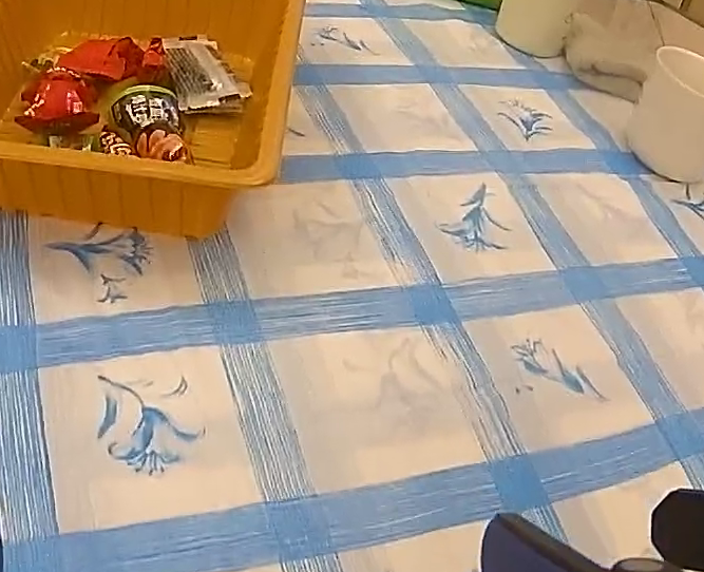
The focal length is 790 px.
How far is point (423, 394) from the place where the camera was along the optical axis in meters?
0.39

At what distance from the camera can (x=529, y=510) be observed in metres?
0.35

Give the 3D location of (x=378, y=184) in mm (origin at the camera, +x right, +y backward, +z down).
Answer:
(17, -505, -65)

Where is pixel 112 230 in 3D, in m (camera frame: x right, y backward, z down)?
(-0.133, -0.424, -0.032)

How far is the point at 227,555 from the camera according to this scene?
0.31 meters

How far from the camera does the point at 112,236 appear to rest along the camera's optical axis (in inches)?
16.57

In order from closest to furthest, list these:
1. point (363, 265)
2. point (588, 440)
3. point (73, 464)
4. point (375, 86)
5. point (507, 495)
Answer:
1. point (73, 464)
2. point (507, 495)
3. point (588, 440)
4. point (363, 265)
5. point (375, 86)

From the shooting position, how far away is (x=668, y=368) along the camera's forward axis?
0.44m

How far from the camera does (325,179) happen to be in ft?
1.63

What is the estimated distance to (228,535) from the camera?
0.31m

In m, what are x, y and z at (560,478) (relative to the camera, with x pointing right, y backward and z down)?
(0.105, -0.372, 0.093)

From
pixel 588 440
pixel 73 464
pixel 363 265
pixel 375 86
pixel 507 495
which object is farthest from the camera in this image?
pixel 375 86

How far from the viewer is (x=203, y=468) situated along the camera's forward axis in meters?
0.33

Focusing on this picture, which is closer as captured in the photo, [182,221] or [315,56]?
[182,221]

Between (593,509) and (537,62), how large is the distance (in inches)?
17.98

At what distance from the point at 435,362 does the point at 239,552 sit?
0.489 ft

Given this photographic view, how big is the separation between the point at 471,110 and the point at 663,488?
0.33 metres

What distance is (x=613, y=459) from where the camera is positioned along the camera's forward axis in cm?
38.7

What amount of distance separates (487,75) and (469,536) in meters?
0.43

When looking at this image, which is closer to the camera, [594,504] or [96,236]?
[594,504]

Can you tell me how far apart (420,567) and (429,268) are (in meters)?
0.19

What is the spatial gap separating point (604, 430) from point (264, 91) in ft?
0.90

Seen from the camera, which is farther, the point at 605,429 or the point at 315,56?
the point at 315,56
